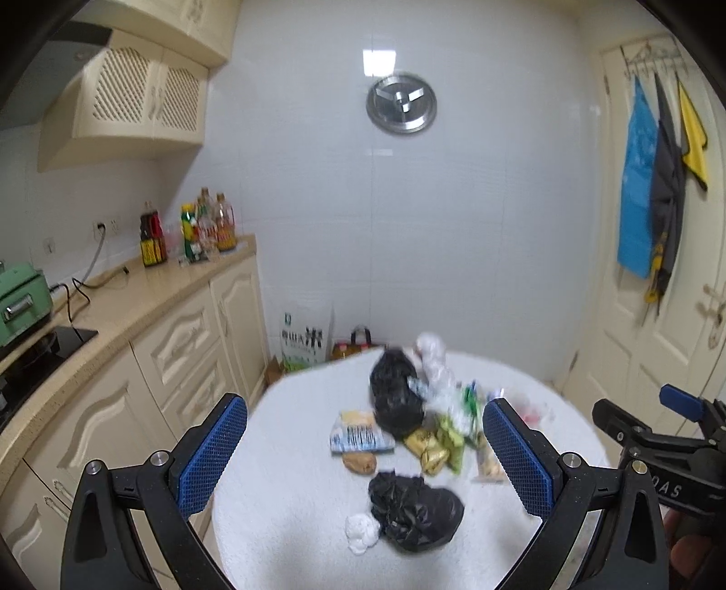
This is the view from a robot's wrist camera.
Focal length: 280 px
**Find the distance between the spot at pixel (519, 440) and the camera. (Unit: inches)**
The depth is 3.0 in.

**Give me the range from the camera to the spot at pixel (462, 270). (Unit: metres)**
The camera is 1.103 m from the spot at pixel (462, 270).

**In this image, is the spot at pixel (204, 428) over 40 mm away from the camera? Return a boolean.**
True

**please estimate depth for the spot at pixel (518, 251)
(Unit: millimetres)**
Depth: 988 mm.

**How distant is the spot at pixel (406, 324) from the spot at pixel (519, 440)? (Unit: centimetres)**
~119.8 cm

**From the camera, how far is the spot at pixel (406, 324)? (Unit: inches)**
49.8 in from the camera.

